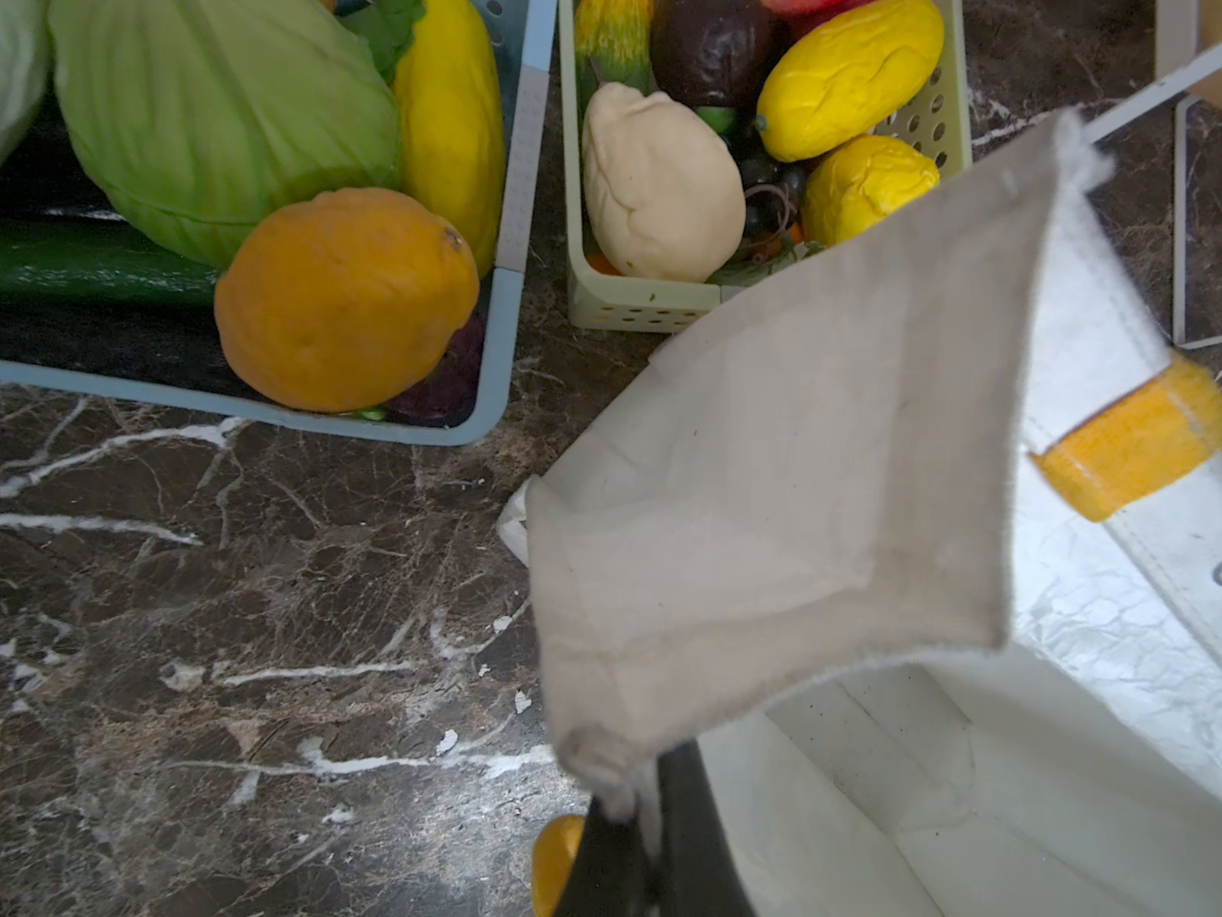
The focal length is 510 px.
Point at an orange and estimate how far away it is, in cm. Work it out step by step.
Location: (350, 284)
Edges: (276, 400), (411, 198)
Apparent size = √((411 - 276)² + (400 - 198)²) = 243 px
Physical size ≈ 7.7 cm
Depth = focal length · physical size / apparent size = 510 · 7.7 / 243 = 16.2 cm
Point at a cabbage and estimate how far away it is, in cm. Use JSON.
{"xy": [227, 103], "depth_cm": 15.3}
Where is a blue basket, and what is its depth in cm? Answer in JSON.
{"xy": [528, 62], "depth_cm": 20.6}
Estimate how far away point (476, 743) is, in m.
0.262
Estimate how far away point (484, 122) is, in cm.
23.0
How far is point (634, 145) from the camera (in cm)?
21.3
